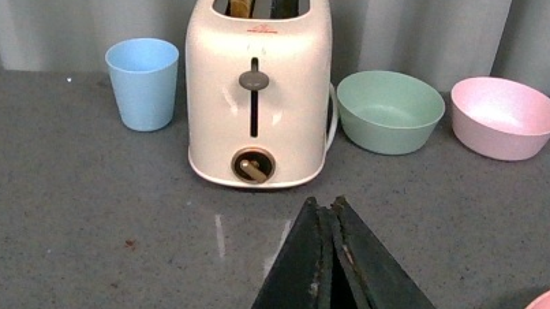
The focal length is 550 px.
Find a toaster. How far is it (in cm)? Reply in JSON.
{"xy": [261, 114], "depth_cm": 46.2}
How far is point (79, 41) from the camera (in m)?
0.72
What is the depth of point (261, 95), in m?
0.45
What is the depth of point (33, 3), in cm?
67.5
